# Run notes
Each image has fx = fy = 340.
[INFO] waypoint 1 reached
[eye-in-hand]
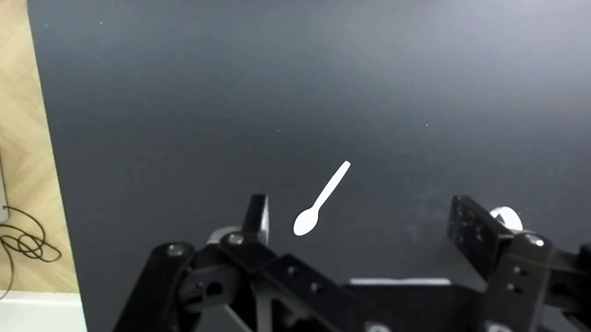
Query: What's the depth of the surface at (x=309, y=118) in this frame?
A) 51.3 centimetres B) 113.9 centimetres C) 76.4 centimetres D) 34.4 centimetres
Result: A
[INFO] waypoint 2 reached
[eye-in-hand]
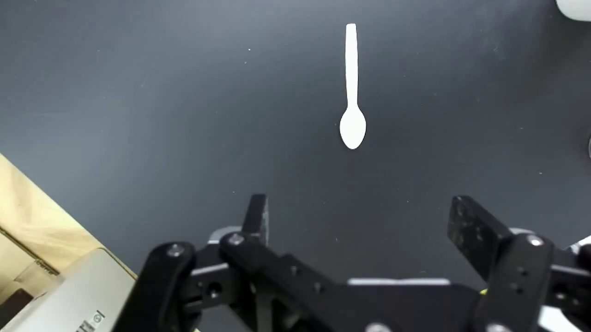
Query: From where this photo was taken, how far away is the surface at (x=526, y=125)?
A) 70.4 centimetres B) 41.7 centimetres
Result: B
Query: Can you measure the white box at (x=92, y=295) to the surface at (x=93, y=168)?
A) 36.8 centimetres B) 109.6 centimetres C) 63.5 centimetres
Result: B
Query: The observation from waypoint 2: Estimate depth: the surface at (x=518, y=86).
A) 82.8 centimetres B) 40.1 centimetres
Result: B
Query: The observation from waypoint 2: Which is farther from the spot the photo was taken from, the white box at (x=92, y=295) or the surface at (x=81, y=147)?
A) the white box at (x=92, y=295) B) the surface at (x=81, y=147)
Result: A
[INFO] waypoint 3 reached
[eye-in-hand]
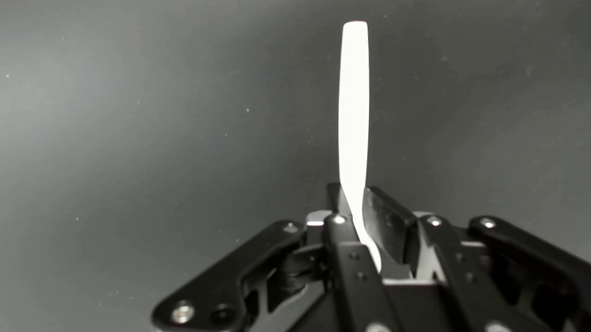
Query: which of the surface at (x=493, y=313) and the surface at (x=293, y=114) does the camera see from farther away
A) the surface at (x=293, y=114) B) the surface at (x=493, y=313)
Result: A
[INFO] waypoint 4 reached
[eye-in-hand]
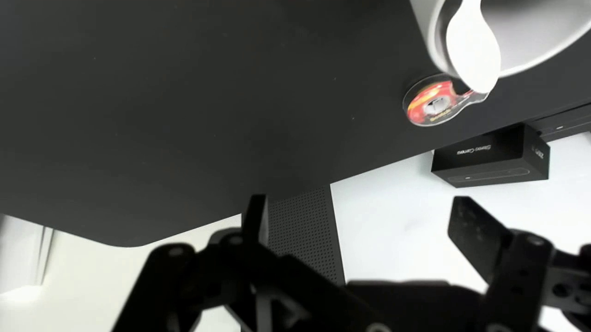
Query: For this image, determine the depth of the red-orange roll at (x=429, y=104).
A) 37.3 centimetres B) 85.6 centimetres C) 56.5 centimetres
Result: A
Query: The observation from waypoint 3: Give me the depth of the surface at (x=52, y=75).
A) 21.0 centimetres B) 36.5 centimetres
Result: A
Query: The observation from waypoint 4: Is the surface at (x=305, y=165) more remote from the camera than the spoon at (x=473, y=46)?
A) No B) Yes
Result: B
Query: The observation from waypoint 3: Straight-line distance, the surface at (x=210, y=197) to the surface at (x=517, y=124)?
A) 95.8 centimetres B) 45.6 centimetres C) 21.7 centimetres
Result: C
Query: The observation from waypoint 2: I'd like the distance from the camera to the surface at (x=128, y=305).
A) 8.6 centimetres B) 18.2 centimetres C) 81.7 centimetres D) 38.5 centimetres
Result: A
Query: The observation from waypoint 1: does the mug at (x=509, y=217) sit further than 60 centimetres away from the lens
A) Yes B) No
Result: B
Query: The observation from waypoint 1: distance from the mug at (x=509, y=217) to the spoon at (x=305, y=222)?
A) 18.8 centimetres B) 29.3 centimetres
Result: B
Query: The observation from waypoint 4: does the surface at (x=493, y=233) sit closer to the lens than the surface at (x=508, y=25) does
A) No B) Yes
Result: B
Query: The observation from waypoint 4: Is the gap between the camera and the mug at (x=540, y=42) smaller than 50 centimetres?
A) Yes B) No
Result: A
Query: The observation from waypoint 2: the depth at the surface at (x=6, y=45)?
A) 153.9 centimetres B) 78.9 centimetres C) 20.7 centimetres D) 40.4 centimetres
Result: D
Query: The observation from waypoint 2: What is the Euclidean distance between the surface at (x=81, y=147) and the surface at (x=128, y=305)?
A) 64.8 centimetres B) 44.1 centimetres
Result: B
